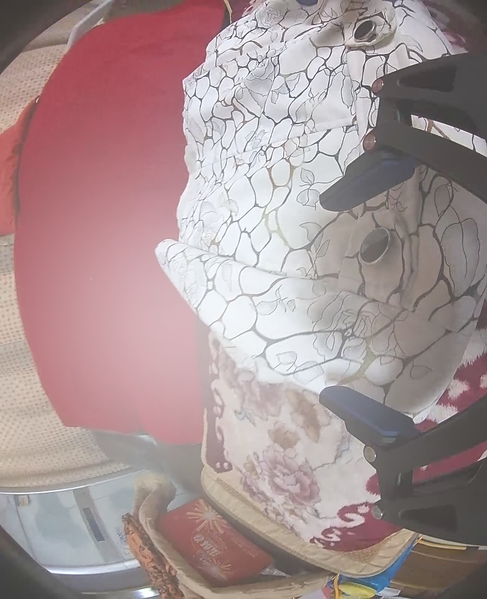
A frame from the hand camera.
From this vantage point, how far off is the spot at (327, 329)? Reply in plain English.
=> About 13.2cm.
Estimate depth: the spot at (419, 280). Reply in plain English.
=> Its depth is about 9.6cm.
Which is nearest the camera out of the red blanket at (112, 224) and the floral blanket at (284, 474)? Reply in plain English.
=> Looks like the floral blanket.
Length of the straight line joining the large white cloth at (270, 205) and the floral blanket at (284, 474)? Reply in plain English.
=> roughly 36.7cm
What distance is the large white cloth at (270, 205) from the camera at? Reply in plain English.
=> Its depth is about 17.4cm.
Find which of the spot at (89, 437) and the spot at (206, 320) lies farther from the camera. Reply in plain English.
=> Farther: the spot at (89, 437)
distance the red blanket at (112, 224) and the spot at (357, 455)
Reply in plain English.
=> Approximately 53.6cm.
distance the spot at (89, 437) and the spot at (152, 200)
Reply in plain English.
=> Best guess: 99.0cm.
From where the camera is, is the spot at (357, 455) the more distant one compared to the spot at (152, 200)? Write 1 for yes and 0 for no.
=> 0
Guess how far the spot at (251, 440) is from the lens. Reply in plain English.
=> Roughly 34.0cm from the viewpoint.
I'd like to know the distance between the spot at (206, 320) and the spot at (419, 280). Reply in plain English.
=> My estimate is 16.7cm.
